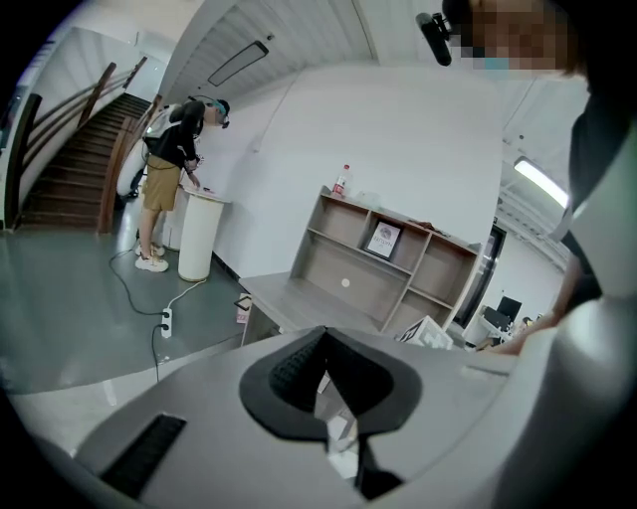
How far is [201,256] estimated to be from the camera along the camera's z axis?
3.681 feet

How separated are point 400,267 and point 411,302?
0.25 metres

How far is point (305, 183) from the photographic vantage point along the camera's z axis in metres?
1.05

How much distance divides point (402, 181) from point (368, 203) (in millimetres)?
273

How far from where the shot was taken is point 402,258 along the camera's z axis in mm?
775

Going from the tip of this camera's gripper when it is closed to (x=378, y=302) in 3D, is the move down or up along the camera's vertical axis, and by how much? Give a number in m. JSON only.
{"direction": "down", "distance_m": 0.238}

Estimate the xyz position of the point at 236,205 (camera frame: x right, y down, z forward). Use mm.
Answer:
(-890, -504, 1422)

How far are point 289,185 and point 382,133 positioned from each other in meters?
0.77

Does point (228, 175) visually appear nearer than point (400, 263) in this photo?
No

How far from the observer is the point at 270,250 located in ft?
3.90

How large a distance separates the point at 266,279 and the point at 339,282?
0.45 meters

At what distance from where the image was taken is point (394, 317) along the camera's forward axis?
0.79m

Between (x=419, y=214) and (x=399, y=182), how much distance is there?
0.723 feet

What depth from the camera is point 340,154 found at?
0.93 m

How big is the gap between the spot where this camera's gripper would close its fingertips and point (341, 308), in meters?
0.76

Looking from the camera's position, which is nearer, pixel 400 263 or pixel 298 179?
pixel 400 263

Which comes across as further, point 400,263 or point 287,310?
point 400,263

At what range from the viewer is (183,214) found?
98.5cm

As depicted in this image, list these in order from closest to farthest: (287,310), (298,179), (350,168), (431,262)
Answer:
(287,310) → (431,262) → (350,168) → (298,179)

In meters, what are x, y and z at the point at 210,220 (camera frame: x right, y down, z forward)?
(-0.924, -0.276, 1.079)

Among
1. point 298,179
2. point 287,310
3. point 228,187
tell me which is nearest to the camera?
point 287,310

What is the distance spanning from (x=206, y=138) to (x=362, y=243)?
341.9 cm

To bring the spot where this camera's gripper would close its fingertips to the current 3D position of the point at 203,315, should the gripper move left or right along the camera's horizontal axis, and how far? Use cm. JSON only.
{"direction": "left", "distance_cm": 81.2}

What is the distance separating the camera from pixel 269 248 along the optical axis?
119.4 cm

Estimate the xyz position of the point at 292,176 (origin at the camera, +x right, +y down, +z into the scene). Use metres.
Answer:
(-0.228, -0.608, 1.103)

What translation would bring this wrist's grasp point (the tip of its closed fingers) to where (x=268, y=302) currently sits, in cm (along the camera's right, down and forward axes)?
(-23.5, 16.1, 50.0)

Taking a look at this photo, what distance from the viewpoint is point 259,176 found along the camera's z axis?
1.28 metres
